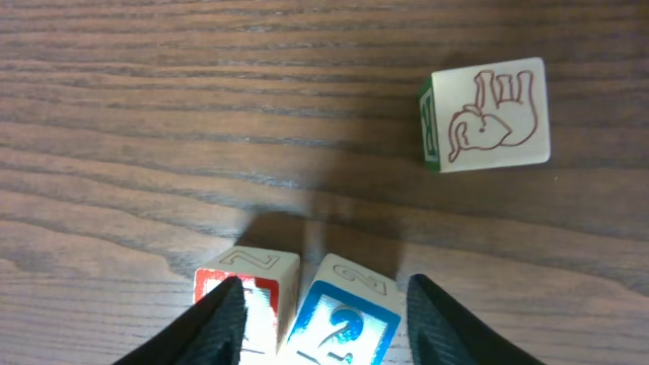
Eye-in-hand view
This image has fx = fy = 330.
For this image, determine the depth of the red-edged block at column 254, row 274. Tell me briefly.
Maybe 106 mm.

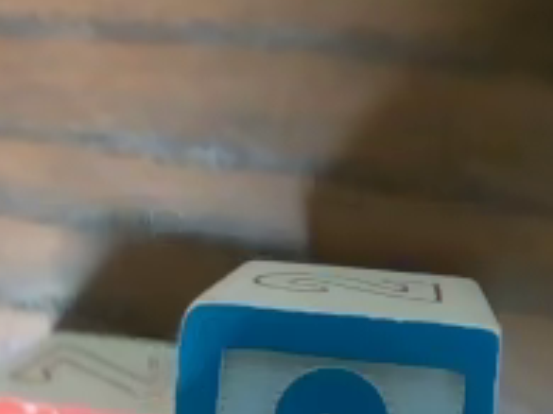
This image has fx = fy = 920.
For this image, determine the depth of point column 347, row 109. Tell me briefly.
Maybe 128 mm.

